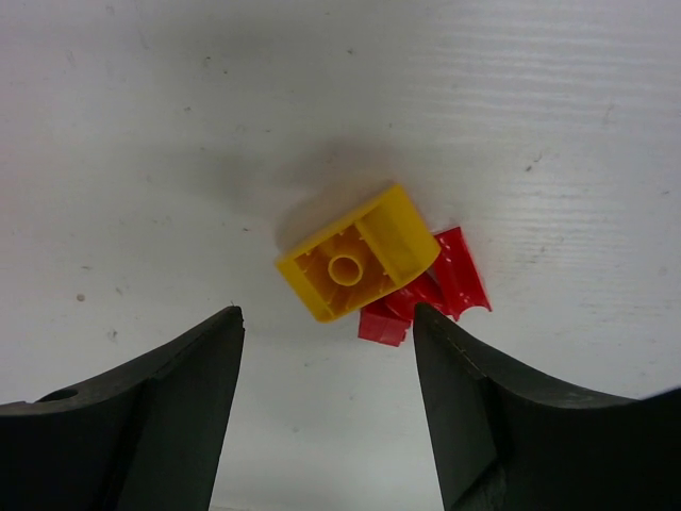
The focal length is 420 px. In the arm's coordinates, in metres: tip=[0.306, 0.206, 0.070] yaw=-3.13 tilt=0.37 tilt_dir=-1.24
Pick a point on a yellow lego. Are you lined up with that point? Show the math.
Yellow lego: pixel (379, 247)
Where the gripper would land: (334, 286)
Offset right in the picture ≈ 0.016 m
Offset up in the picture ≈ 0.016 m
Picture right, in the arm's axes = (cos(yaw), sin(yaw)) = (cos(-3.13), sin(-3.13)) = (-1.000, -0.012)
Picture up, in the arm's axes = (-sin(yaw), cos(yaw)) = (0.012, -1.000)
Move = offset right × picture right + offset up × picture up = 0.016 × (-1.000, -0.012) + 0.016 × (0.012, -1.000) = (-0.016, -0.016) m
Target = tip + move = (0.306, 0.206) + (-0.016, -0.016) = (0.290, 0.190) m
Length of the move = √((-0.016)² + (-0.016)²) = 0.023 m
Lined up (within 0.02 m)? 0.023 ≥ 0.02, so no
